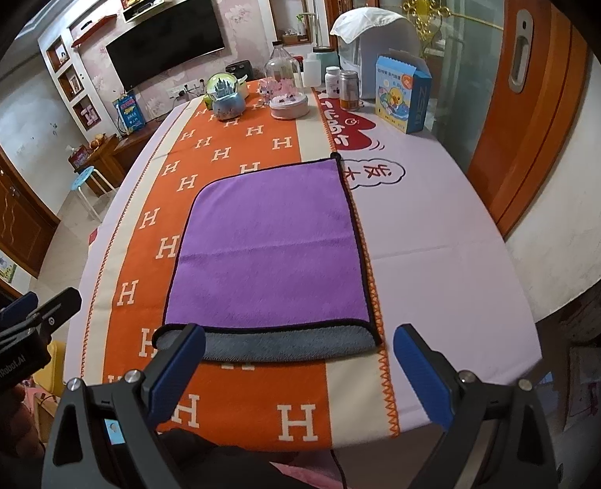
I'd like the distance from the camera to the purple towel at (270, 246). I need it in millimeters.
348 millimeters.
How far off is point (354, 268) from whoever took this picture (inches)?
12.2 inches.
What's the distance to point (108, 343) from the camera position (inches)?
11.4 inches.
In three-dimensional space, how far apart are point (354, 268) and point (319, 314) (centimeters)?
7.7 centimeters.
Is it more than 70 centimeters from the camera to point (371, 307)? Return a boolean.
False
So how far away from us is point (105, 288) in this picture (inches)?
13.9 inches.
